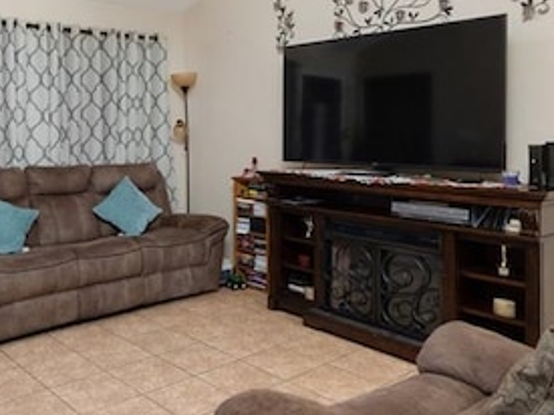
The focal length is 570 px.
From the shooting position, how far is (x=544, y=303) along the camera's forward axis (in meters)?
3.13

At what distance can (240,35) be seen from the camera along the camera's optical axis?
476 cm

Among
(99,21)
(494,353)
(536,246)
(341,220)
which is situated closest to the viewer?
(494,353)

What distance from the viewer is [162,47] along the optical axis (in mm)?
5056

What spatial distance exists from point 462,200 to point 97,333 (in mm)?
2277

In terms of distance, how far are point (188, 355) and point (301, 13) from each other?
2.60m

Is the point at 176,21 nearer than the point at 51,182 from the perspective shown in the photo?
No

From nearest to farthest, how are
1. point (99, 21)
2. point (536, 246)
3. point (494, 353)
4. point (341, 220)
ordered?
point (494, 353), point (536, 246), point (341, 220), point (99, 21)

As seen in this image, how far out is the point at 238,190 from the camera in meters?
4.70

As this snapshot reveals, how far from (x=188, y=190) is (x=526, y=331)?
10.4ft

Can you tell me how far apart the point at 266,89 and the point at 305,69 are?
0.63 m

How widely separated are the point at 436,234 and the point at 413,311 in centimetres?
48

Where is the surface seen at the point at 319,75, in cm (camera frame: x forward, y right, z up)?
(398, 27, 92)

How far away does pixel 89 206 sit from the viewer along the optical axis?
14.2 ft

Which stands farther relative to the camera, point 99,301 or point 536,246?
point 99,301

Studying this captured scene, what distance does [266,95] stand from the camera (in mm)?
4638

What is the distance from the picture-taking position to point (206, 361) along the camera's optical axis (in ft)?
10.8

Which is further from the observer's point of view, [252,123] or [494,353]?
[252,123]

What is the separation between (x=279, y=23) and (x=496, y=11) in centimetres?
163

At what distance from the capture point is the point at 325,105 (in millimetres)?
3985

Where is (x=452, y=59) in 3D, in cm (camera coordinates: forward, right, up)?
(337, 96, 85)

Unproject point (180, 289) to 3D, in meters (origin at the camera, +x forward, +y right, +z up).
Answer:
(4.27, -0.74, -0.59)

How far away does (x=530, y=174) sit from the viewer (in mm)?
3203
